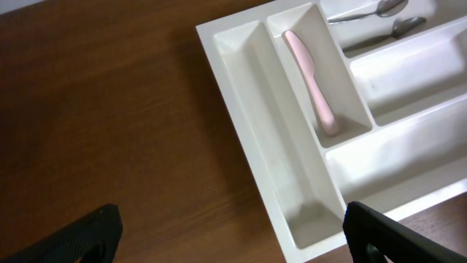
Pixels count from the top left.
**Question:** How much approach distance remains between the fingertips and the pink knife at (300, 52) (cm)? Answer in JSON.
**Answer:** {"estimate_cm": 31.7}

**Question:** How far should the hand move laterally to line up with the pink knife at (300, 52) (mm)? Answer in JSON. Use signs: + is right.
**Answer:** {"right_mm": 104}

